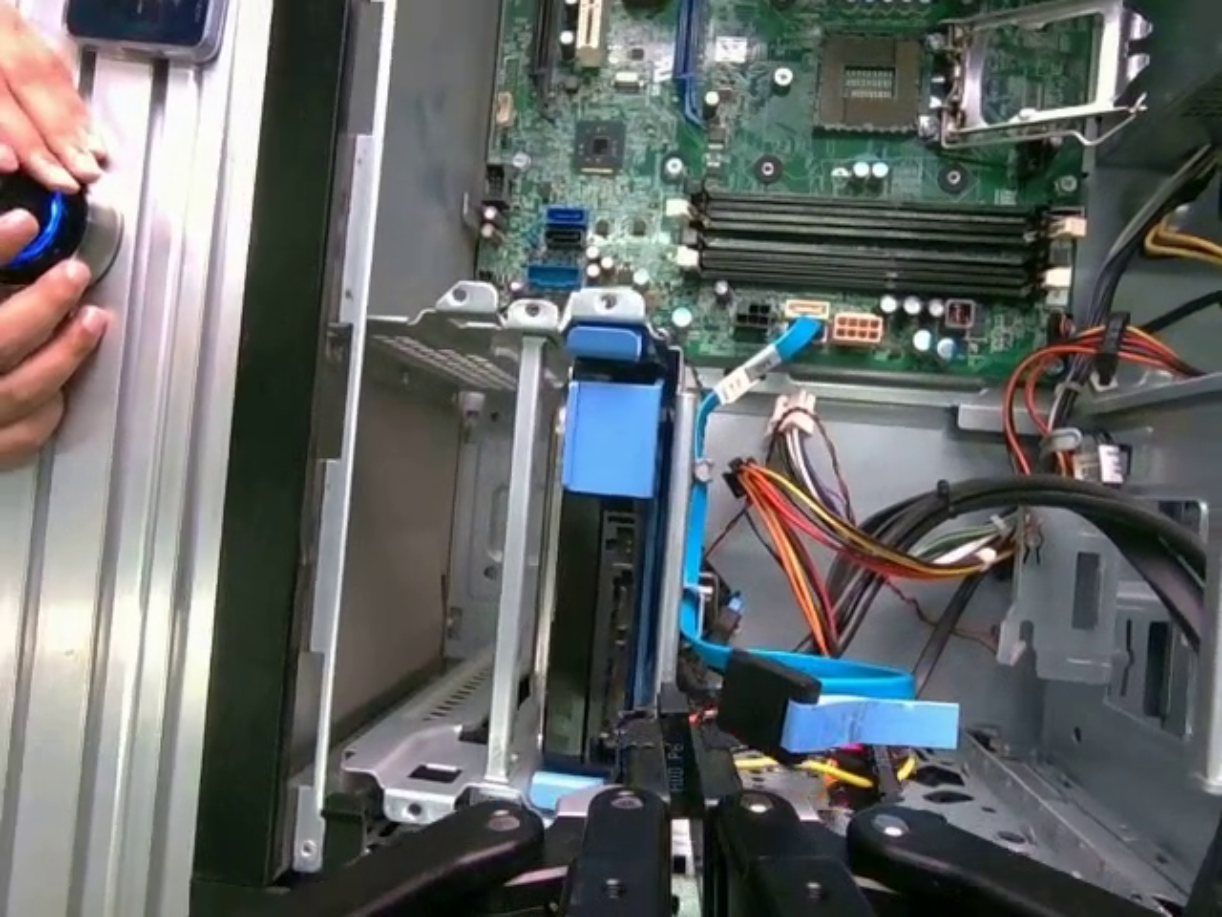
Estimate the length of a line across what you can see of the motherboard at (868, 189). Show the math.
Actual size: about 24.2 cm
Edge pixels: (485, 189), (1079, 189)
Apparent size = 1079 - 485 = 594 px
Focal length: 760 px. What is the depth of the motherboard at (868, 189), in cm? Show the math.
Depth = focal length * actual size / apparent size = 760 * 24.2 / 594 = 31.0 cm
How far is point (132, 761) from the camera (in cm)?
35.7
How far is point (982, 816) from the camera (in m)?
0.24
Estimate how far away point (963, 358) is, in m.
0.30
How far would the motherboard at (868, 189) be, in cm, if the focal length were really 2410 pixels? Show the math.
Depth = focal length * actual size / apparent size = 2410 * 24.2 / 594 = 98.2 cm
